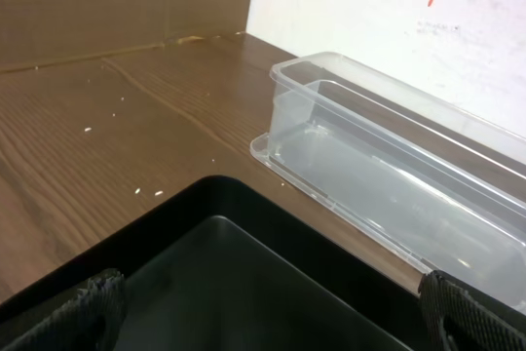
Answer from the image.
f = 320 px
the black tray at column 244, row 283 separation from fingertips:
15.3 cm
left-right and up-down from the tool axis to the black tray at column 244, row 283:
left by 2.1 cm, then down by 10.6 cm
